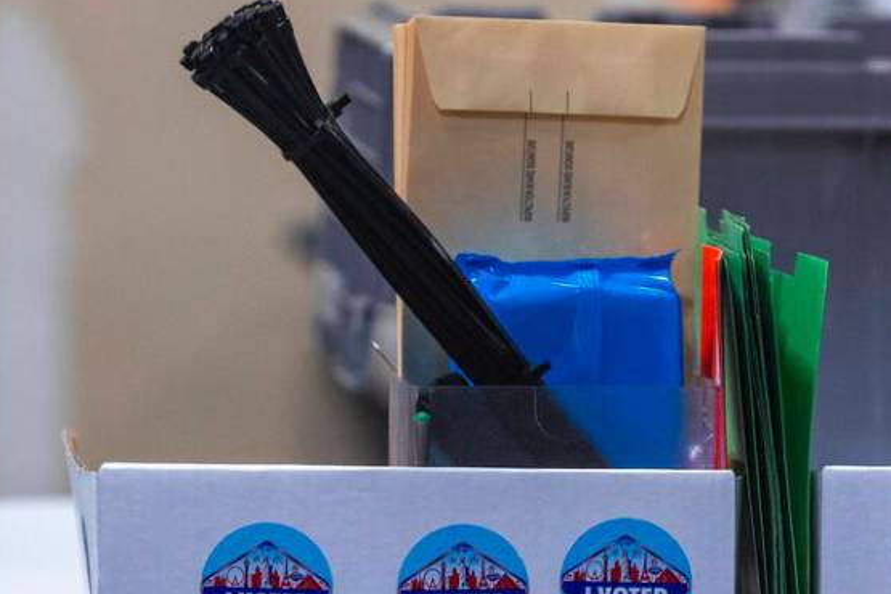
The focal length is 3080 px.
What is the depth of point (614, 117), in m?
1.612
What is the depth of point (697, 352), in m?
1.622
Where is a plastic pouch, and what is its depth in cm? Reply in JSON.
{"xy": [588, 315], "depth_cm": 155.6}
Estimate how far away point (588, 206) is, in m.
1.620
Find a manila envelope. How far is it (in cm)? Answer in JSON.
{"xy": [549, 146], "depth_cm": 161.2}
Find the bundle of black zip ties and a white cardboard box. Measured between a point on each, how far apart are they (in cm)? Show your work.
Bundle of black zip ties: pixel (350, 187), depth ≈ 148.2 cm
White cardboard box: pixel (410, 586), depth ≈ 147.8 cm
Difference across the image ≈ 19.5 cm
Depth difference = 148.2 - 147.8 = 0.4 cm
Distance = √(difference across the image² + depth difference²) = √(19.5² + 0.4²) = 19.5 cm
